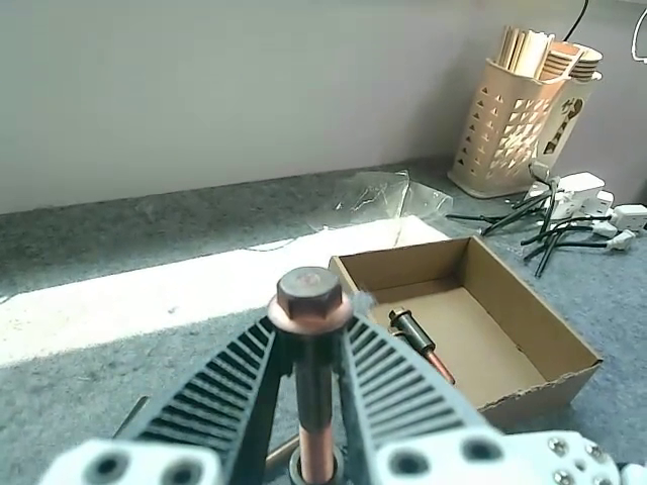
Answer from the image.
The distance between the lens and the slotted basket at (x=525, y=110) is 54 cm.
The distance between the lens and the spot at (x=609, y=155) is 87 cm.
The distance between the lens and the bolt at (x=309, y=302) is 11 cm.
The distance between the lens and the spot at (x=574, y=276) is 49 cm.
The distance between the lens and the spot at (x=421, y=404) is 9 cm.
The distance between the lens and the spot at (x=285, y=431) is 30 cm.
